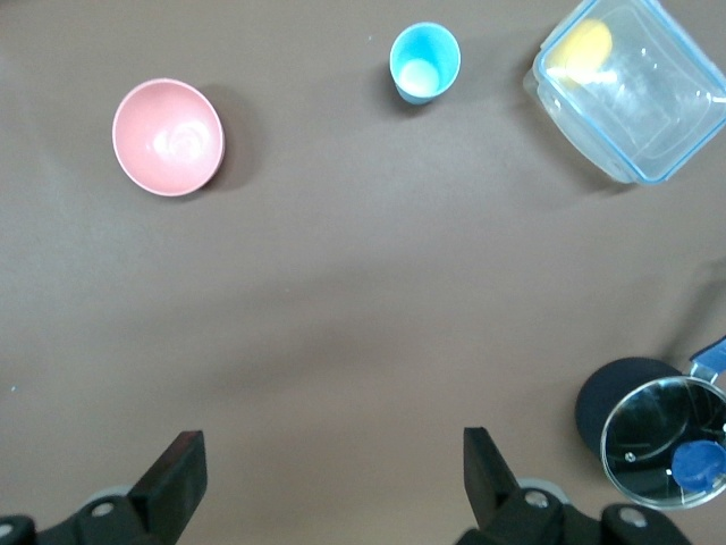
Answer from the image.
Input: Find the distance between the blue knob at (694, 463) and the spot at (334, 92). In centimetres, please. Roughly is fine. Leave out the unit.
Output: 61
Input: Find the distance between the spot at (498, 80) and the spot at (584, 340). In centimetres, please. Roughly is fine. Leave out the unit.
Output: 36
Input: Find the distance between the spot at (581, 366) and the spot at (337, 103). In centimetres, please. Roughly is fine. Leave out the unit.
Output: 48
Input: Find the distance between the spot at (533, 528) and the spot at (374, 492). In centimetres, please. Roughly is fine. Leave out the unit.
Output: 61
Input: How far does the spot at (334, 92) lie from the point of view of this shot in centimetres? Roughly is fine. Leave out the unit.
Output: 56
Input: What's the range from the camera to the blue knob at (694, 463) in centimetres? Roughly is fine. Leave out the unit.
Output: 49
